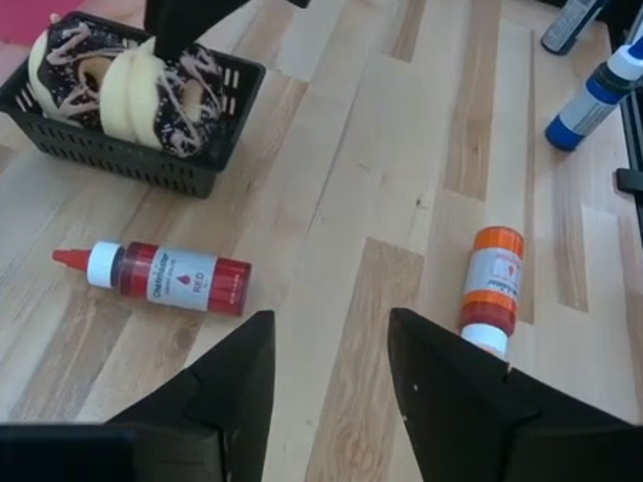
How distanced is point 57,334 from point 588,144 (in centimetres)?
49.7

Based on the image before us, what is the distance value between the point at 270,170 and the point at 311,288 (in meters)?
0.107

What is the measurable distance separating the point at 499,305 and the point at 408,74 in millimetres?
271

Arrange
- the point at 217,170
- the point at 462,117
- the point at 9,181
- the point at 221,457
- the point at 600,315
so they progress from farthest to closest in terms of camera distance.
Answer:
the point at 462,117, the point at 600,315, the point at 9,181, the point at 217,170, the point at 221,457

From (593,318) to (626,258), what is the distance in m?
0.079

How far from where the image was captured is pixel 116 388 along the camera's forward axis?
259 millimetres

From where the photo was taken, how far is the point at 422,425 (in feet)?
0.283

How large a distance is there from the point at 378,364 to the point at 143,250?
16.6 centimetres

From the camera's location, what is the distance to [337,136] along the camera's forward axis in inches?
16.02

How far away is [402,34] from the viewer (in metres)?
0.511

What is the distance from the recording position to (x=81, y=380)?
25.8 cm

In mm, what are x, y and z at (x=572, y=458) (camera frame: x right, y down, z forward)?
(26, 23, 49)

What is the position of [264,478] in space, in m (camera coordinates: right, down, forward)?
(-0.032, 0.132, 0.253)

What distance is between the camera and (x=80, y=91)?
0.305 m

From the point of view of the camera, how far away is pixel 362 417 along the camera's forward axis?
0.282 metres

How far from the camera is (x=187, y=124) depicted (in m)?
0.294

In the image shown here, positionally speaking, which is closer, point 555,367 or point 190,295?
point 190,295

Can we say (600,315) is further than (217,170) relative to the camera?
Yes

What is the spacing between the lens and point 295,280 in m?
0.323

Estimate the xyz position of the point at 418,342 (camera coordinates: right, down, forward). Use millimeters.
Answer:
(18, 19, 87)

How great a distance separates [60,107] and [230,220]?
0.136m

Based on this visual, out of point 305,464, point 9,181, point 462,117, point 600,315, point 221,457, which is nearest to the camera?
point 221,457

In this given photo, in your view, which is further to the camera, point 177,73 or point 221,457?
point 177,73
